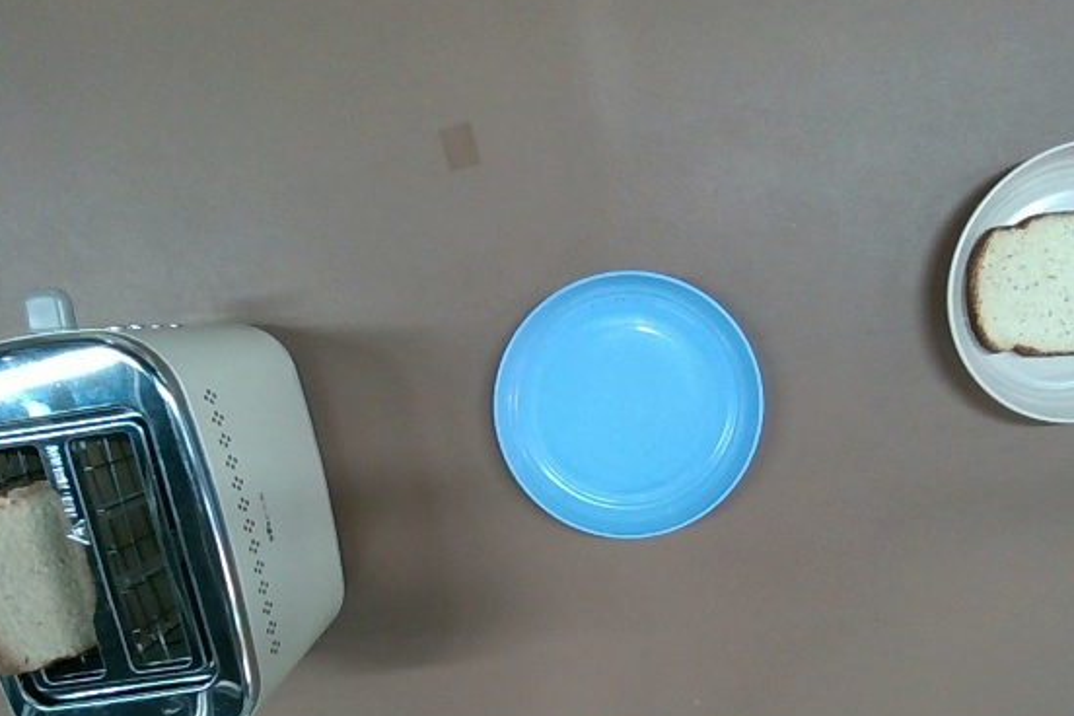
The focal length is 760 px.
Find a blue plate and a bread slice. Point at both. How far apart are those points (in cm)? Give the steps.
Blue plate: pixel (627, 384), depth ≈ 57.1 cm
Bread slice: pixel (1069, 281), depth ≈ 53.8 cm
Difference in the image plane ≈ 32.5 cm
Depth difference = 57.1 - 53.8 = 3.3 cm
Straight-line distance = √(difference in the image plane² + depth difference²) = √(32.5² + 3.3²) = 32.7 cm
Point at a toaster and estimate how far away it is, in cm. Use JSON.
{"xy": [170, 432], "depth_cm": 40.6}
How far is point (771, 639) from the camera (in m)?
0.62
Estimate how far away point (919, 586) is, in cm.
60.9
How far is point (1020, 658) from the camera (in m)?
0.62
